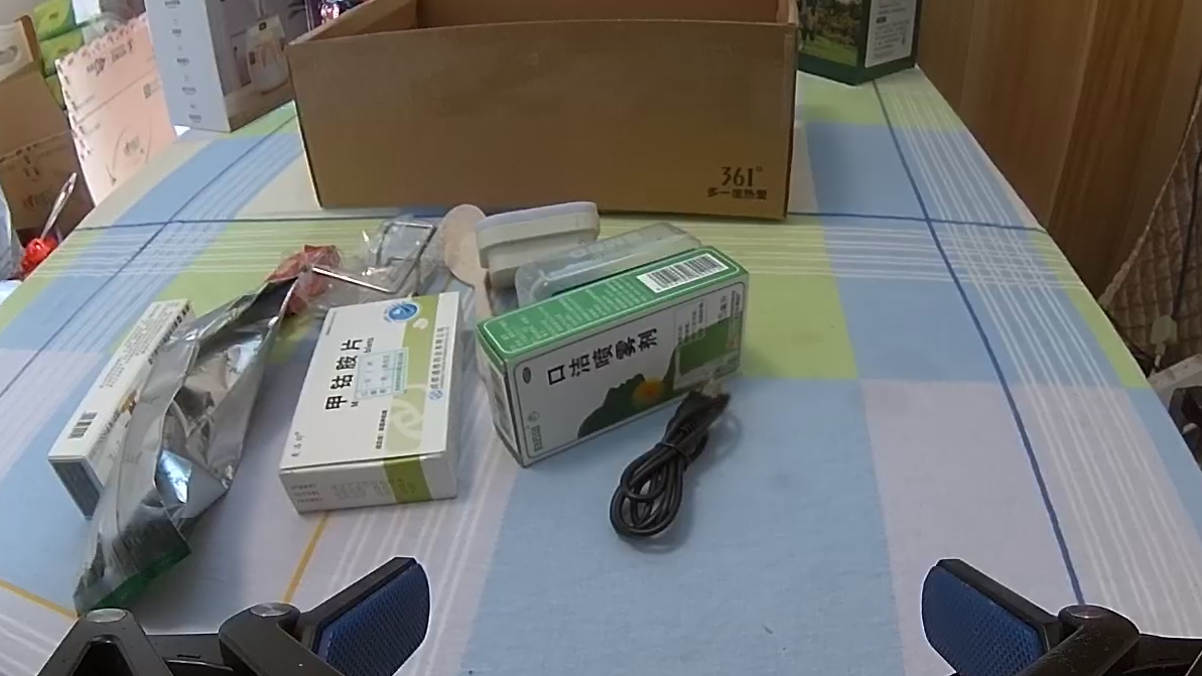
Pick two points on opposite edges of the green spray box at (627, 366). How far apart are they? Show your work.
Real size: about 6.0 cm
Edge pixels: (597, 282), (644, 412)
Apparent size = sqrt((644 - 597)^2 + (412 - 282)^2) = 138 px
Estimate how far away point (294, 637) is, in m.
0.082
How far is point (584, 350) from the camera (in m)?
0.292
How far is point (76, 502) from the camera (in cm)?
26.0
